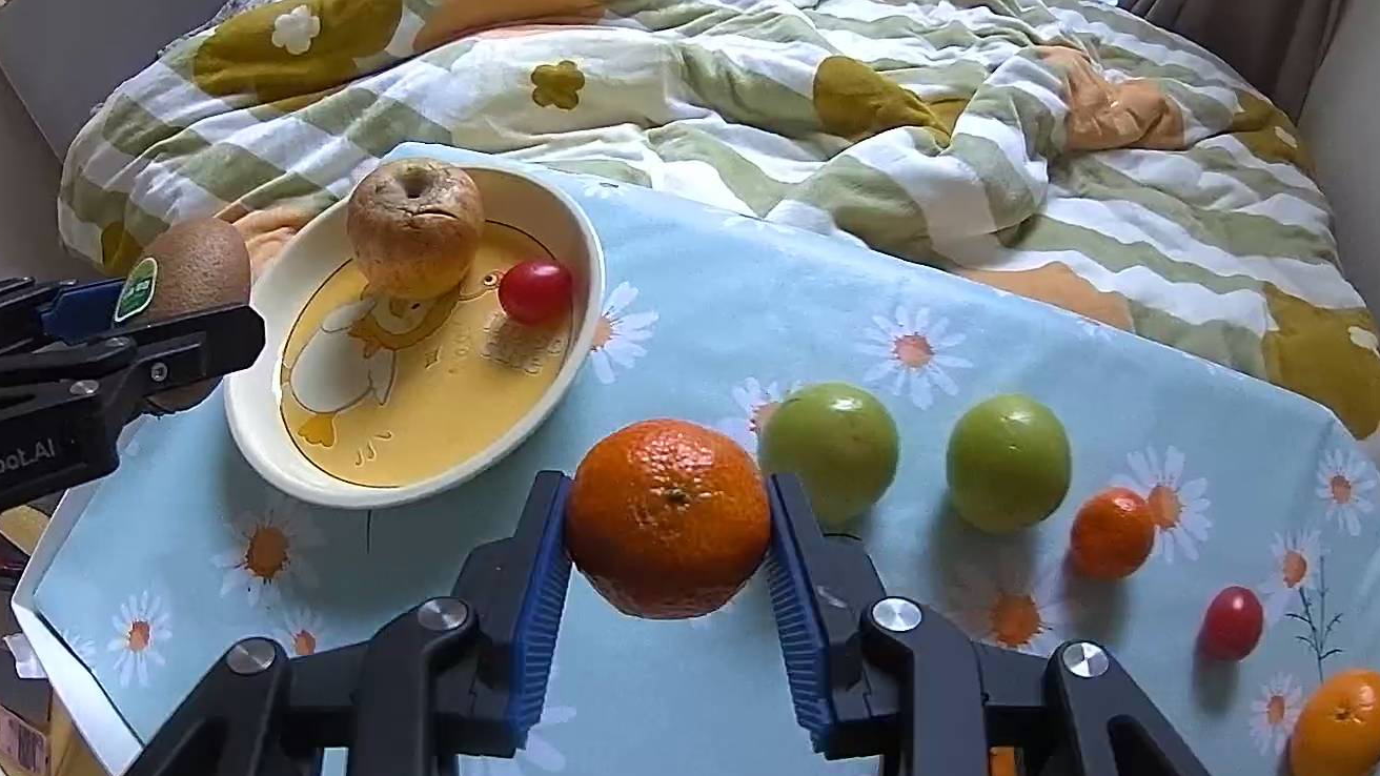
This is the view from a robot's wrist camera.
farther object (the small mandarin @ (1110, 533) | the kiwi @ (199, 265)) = small mandarin
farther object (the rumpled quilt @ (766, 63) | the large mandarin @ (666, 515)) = rumpled quilt
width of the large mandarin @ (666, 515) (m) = 0.034
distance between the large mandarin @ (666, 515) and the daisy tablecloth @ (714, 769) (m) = 0.155
